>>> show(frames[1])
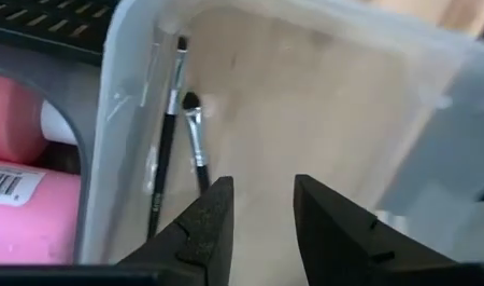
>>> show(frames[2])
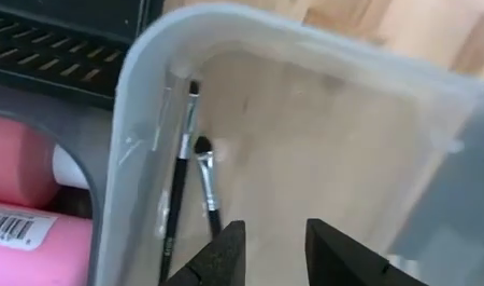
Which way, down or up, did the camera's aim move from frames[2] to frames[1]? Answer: down
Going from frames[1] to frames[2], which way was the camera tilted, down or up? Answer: up
